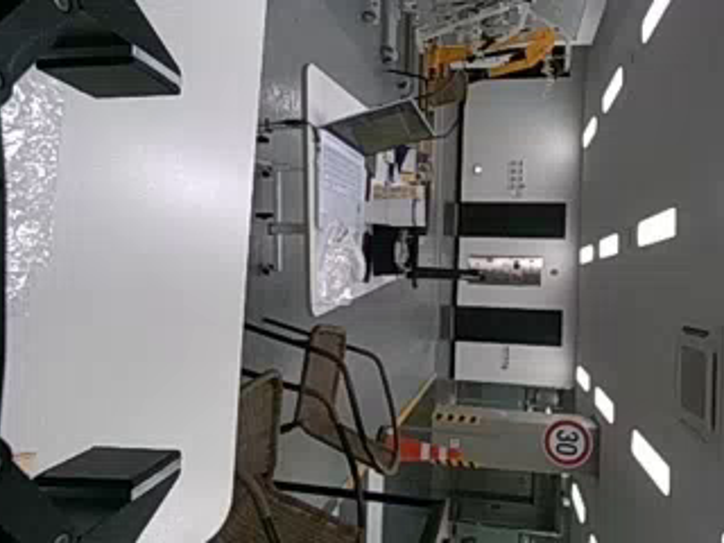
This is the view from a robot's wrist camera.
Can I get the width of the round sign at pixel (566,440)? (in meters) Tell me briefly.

It measures about 0.44m.

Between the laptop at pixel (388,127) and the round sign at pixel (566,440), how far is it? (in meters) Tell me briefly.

Roughly 4.13m.

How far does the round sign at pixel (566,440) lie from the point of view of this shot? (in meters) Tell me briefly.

I'd say 4.59m.

